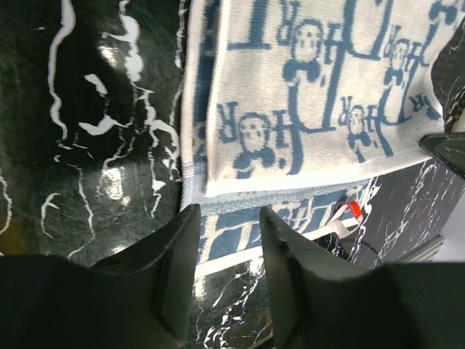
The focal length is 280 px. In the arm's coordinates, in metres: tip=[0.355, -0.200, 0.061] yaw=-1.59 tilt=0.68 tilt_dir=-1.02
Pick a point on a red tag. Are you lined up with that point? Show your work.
Red tag: pixel (352, 209)
Spot straight below the gripper: (188, 175)
Gap right in the picture ≈ 0.192 m
Gap up in the picture ≈ -0.096 m
Picture right, in the arm's axes = (cos(yaw), sin(yaw)) = (cos(-1.59), sin(-1.59)) = (-0.019, -1.000)
Picture up, in the arm's axes = (-sin(yaw), cos(yaw)) = (1.000, -0.019)
Move = gap right * picture right + gap up * picture up = 0.192 * (-0.019, -1.000) + (-0.096) * (1.000, -0.019) = (-0.100, -0.190) m
New position = tip + move = (0.355, -0.200) + (-0.100, -0.190) = (0.255, -0.390) m
Distance to move = sqrt((-0.100)^2 + (-0.190)^2) = 0.215 m
Lined up (within 0.02 m)? 0.215 >= 0.02, so no
